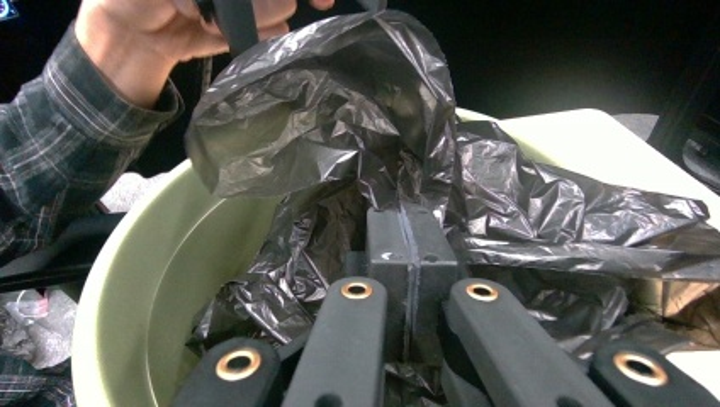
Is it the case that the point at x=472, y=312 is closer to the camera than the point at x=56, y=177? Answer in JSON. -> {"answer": true}
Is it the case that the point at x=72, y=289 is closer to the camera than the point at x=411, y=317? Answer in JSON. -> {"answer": false}
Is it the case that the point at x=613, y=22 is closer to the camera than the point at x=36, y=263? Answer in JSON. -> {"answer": false}
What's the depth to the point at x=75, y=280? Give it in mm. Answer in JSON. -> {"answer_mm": 409}
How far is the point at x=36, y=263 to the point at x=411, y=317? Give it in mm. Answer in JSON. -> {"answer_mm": 487}
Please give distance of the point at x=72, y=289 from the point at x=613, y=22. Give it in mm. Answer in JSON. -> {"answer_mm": 1533}
